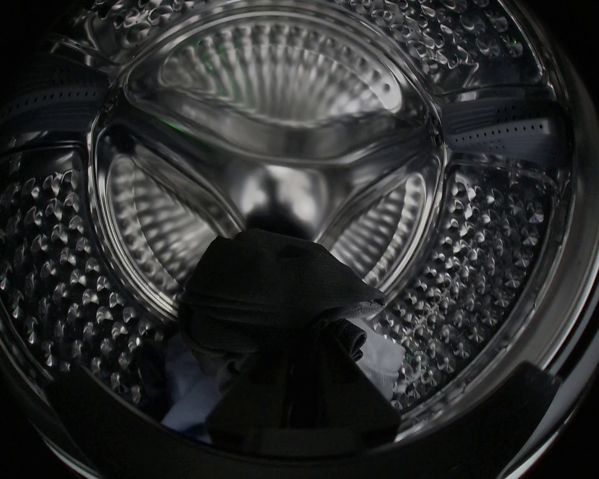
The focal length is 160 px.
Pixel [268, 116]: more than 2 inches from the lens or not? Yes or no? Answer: yes
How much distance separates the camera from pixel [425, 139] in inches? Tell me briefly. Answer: It's roughly 6.6 inches from the lens.
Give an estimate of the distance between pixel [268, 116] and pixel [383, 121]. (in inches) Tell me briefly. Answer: Roughly 5.2 inches in a straight line.
